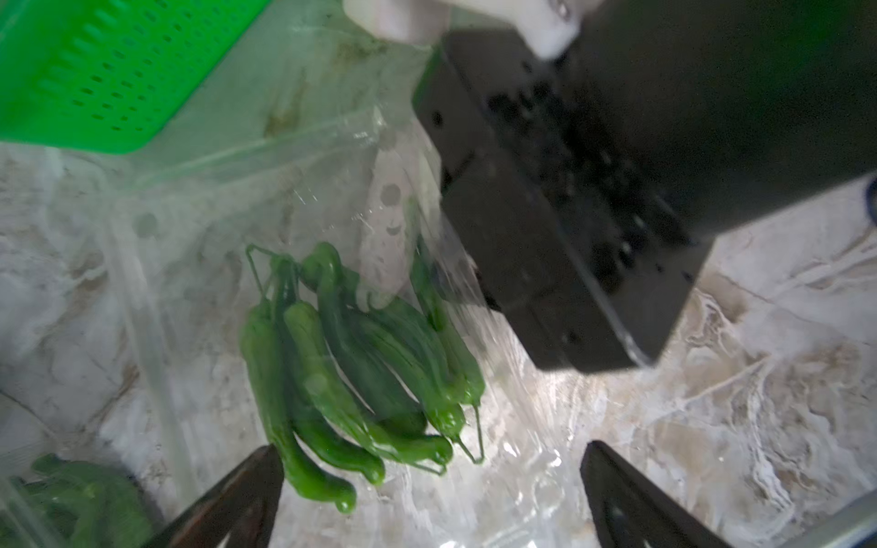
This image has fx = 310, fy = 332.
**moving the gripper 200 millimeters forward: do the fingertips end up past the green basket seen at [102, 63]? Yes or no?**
yes

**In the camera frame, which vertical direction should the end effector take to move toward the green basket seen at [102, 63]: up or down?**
up

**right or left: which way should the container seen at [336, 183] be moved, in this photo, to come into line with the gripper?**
right

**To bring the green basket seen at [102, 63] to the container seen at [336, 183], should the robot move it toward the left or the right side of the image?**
right

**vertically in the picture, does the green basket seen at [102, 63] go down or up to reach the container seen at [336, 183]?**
down

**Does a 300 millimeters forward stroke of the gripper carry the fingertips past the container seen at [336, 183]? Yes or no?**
yes

